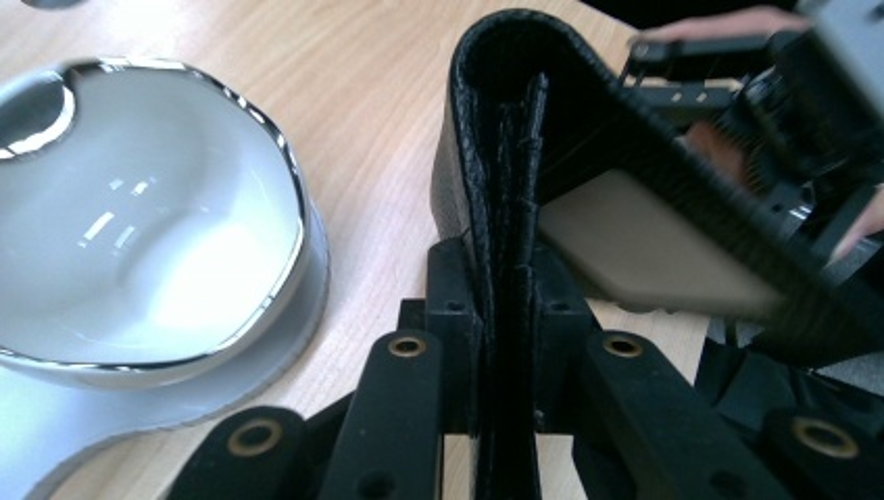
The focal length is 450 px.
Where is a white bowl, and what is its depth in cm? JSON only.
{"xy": [157, 209], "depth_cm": 24.7}
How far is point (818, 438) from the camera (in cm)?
5.9
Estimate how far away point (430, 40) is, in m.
0.36
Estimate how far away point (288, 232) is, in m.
0.21
